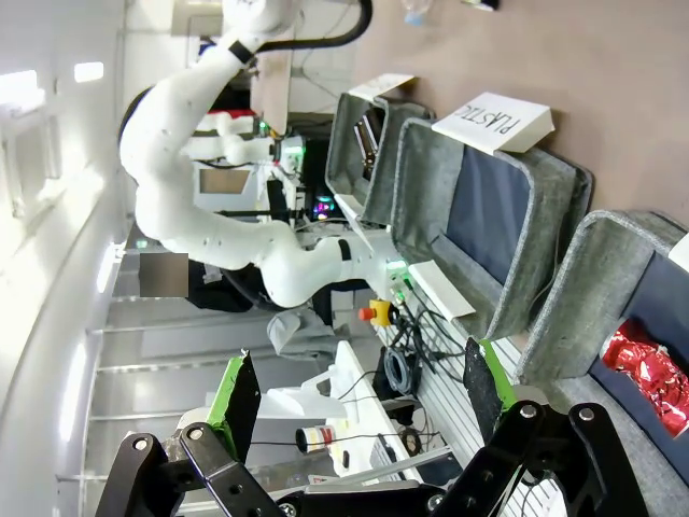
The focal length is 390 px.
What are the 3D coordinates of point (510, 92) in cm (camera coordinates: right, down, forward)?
(22.6, -23.6, 46.6)

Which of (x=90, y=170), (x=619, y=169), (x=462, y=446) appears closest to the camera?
(x=619, y=169)

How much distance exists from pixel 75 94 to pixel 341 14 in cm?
307.0

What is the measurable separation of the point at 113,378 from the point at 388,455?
304.6 cm

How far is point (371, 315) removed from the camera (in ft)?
3.771

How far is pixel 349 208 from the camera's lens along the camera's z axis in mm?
769

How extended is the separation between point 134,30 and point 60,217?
10.078 ft

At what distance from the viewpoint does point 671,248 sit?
20.9 cm

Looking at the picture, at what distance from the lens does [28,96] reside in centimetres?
219.5

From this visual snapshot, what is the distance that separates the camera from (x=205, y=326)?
149.72 inches

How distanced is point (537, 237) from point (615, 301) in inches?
4.23

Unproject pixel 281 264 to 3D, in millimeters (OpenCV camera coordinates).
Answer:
(-140, -2, 866)

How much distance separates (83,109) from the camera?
10.882 ft

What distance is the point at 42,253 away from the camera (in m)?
2.518

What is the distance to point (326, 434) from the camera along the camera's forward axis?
4.432 ft

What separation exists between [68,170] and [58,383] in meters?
1.981

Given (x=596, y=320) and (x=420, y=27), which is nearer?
(x=596, y=320)

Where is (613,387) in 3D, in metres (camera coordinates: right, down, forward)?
(0.291, 0.132, 0.341)

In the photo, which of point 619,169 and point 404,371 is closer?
point 619,169

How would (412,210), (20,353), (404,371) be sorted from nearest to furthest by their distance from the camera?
(412,210), (404,371), (20,353)

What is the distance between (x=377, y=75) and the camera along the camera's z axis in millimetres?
829

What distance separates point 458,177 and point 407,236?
0.131 m

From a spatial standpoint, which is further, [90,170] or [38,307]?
[90,170]
